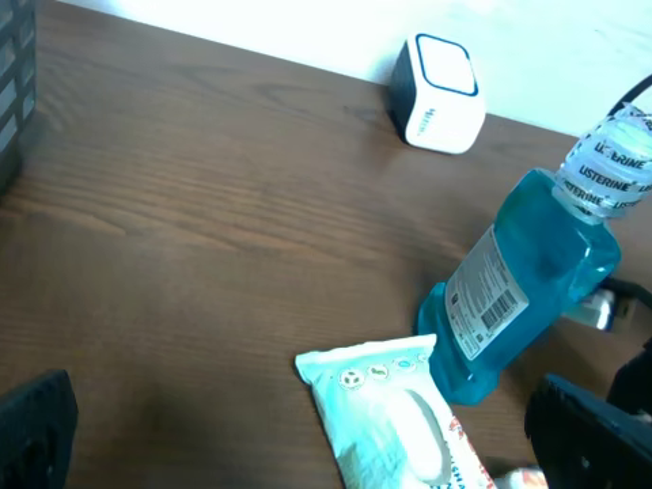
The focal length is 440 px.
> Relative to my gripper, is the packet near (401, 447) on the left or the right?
Measured against the claw, the packet near (401, 447) lies right.
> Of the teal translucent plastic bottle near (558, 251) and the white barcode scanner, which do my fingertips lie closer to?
When the teal translucent plastic bottle near (558, 251) and the white barcode scanner are compared by distance to the fingertips, the closer is the teal translucent plastic bottle.
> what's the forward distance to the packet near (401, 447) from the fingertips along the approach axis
Depth-wise, along the approach, the packet near (401, 447) lies in front of the fingers by 7.1 centimetres.
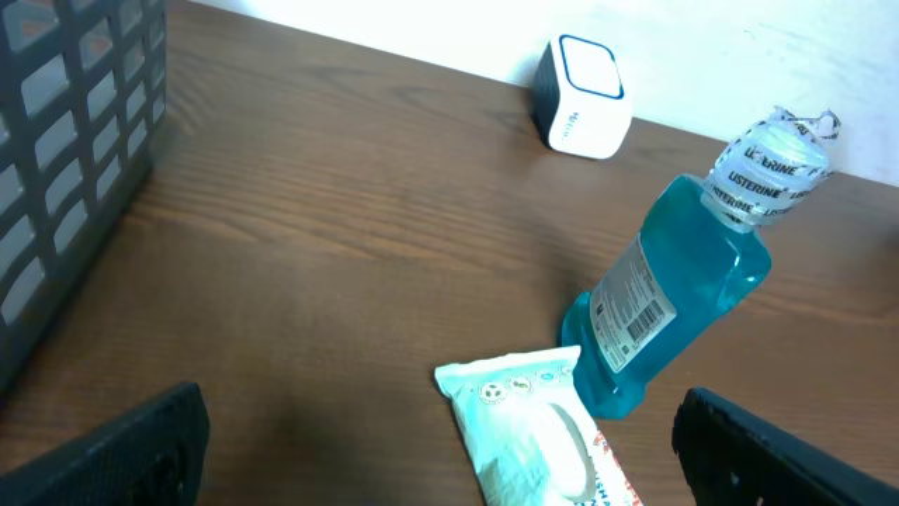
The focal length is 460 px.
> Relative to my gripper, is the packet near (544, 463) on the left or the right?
Measured against the claw, the packet near (544, 463) lies right.
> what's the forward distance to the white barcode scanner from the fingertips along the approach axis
Depth-wise, along the approach, the white barcode scanner lies in front of the fingers by 40.7 centimetres.
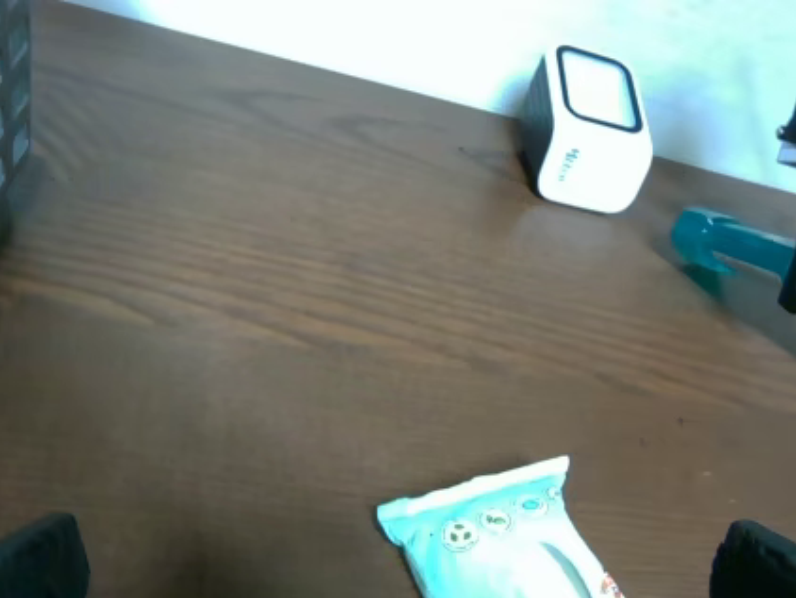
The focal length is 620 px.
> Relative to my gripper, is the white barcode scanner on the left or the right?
Measured against the claw, the white barcode scanner lies right.
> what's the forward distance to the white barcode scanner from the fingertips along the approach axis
Depth-wise, along the approach, the white barcode scanner lies in front of the fingers by 40.8 centimetres.
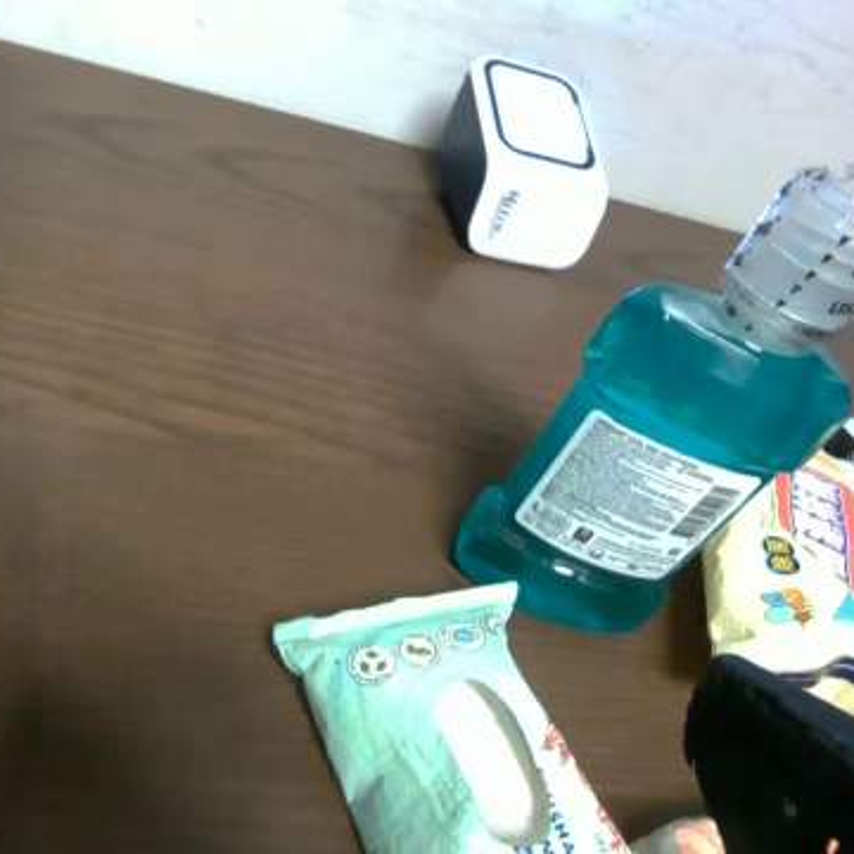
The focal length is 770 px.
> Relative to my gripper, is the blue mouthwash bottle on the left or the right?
Measured against the claw, the blue mouthwash bottle lies right.
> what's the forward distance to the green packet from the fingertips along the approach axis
Depth-wise, along the approach, the green packet lies in front of the fingers by 7.3 centimetres.
